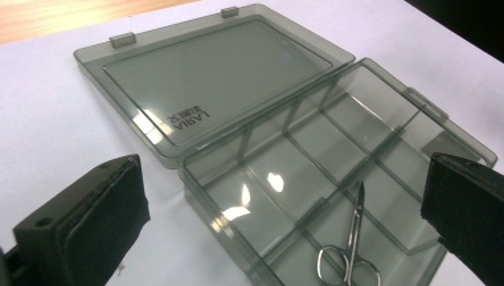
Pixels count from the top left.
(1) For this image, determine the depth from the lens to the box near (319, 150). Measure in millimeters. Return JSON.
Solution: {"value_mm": 233}
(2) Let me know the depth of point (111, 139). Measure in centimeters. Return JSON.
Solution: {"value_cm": 19.6}
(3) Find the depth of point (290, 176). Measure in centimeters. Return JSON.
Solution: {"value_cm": 21.2}
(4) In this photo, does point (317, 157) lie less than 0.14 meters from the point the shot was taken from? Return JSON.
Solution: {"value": false}
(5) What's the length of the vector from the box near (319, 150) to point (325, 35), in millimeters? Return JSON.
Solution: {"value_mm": 173}
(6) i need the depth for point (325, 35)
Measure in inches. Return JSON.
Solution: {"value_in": 13.3}
